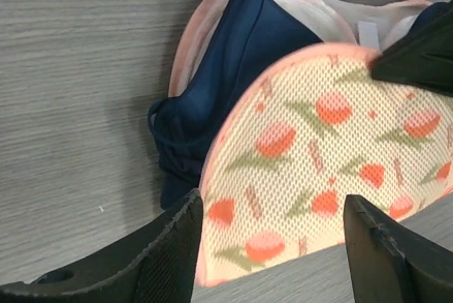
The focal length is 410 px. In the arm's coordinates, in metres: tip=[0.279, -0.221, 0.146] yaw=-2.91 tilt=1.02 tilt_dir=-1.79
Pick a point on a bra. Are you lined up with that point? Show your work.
Bra: at (265, 12)
Where the gripper would land if it went straight down: (163, 178)
Gap right in the picture: about 0.048 m
Gap up in the picture: about 0.099 m
Picture right, in the arm's axes = (cos(yaw), sin(yaw)) = (cos(-2.91), sin(-2.91)) = (-0.973, -0.230)
Picture up, in the arm's axes = (-sin(yaw), cos(yaw)) = (0.230, -0.973)
Move = gap right * picture right + gap up * picture up = 0.048 * (-0.973, -0.230) + 0.099 * (0.230, -0.973) = (-0.024, -0.107) m
Goal = tip + move = (0.279, -0.221) + (-0.024, -0.107) = (0.255, -0.328) m
Distance to move = sqrt((-0.024)^2 + (-0.107)^2) = 0.110 m
Lined up (within 0.02 m)? 0.110 >= 0.02, so no
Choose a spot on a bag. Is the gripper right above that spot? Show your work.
Bag: at (311, 133)
Where the gripper would land if it went straight down: (163, 178)
Gap right in the picture: about 0.080 m
Gap up in the picture: about 0.027 m
Picture right, in the arm's axes = (cos(yaw), sin(yaw)) = (cos(-2.91), sin(-2.91)) = (-0.973, -0.230)
Picture up, in the arm's axes = (-sin(yaw), cos(yaw)) = (0.230, -0.973)
Move = gap right * picture right + gap up * picture up = 0.080 * (-0.973, -0.230) + 0.027 * (0.230, -0.973) = (-0.072, -0.045) m
Goal = tip + move = (0.279, -0.221) + (-0.072, -0.045) = (0.207, -0.266) m
Distance to move = sqrt((-0.072)^2 + (-0.045)^2) = 0.085 m
Lined up (within 0.02 m)? 0.085 >= 0.02, so no
